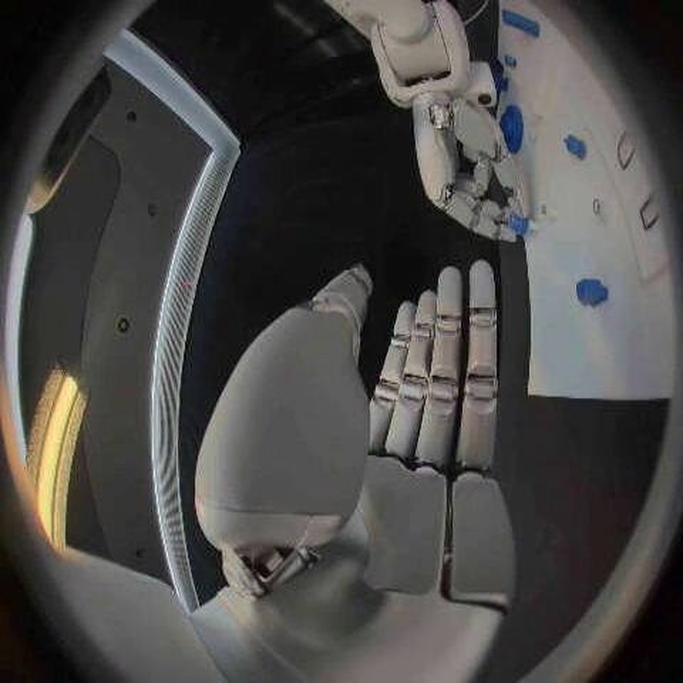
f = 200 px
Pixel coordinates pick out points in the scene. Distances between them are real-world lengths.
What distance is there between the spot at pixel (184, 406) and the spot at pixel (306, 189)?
1210 mm.

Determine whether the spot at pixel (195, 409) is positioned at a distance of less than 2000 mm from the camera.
Yes.

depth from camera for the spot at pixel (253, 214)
865 mm.

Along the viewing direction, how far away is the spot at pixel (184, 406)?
926 mm.

